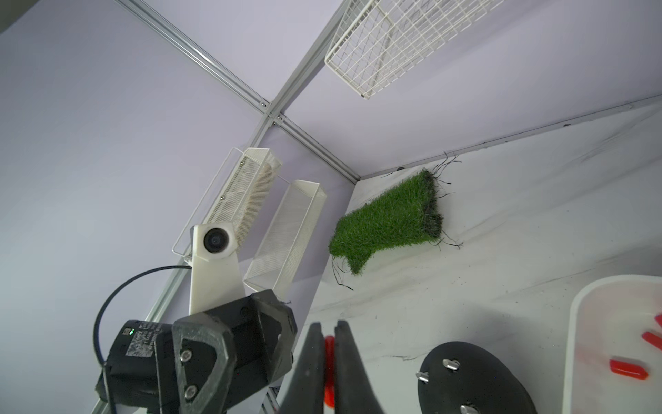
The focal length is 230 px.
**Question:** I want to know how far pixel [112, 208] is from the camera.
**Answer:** Roughly 572 millimeters.

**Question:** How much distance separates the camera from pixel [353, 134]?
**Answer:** About 723 millimeters.

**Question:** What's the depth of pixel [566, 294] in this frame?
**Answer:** Approximately 305 millimeters.

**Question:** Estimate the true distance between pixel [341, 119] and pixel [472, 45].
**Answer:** About 360 millimeters.

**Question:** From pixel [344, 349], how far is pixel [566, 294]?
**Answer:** I'd say 392 millimeters.

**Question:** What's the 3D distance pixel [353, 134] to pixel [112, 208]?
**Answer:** Best guess: 666 millimeters.

